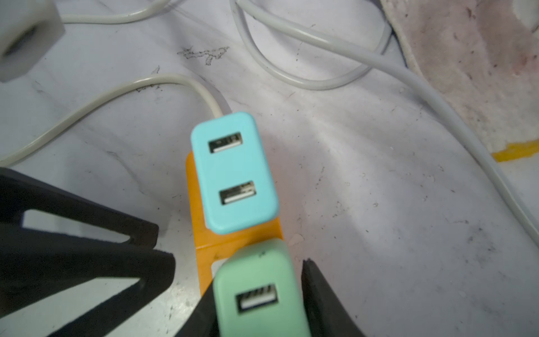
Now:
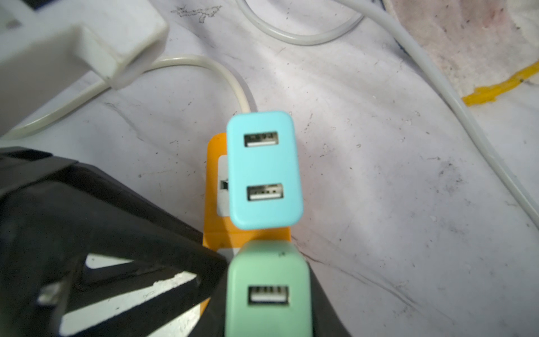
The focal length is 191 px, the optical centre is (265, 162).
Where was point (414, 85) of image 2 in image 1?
[436, 135]
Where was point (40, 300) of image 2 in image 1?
moved
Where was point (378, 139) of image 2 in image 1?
[397, 198]
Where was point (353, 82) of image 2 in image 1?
[368, 131]
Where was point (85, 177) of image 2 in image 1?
moved
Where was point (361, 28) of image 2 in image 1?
[375, 71]
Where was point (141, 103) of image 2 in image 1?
[144, 152]
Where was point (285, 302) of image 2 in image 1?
moved
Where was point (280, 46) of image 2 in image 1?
[289, 91]
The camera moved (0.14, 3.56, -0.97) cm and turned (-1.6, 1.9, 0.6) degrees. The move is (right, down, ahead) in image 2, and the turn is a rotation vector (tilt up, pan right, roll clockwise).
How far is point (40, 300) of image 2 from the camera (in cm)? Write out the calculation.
Same point in image 1: it moved, so can't triangulate
Depth by eye ~ 5.4 cm
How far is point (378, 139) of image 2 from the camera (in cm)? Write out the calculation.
Same point in image 1: (397, 198)
Lens distortion: small
Corrected for the turn = (397, 198) rotated by (1.6, -1.9, -0.6) degrees = (388, 190)
Disparity in y = 190 - 139 = 51 px
Pixels from centre = 190 - 162 = 28 px
Depth = (focal length * move down - pixels from centre * move ahead) / disparity = (191 * 3.56 - 28 * (-0.97)) / 51 = (679.96 - (-27.16)) / 51 = 707.12 / 51 = 13.9 cm
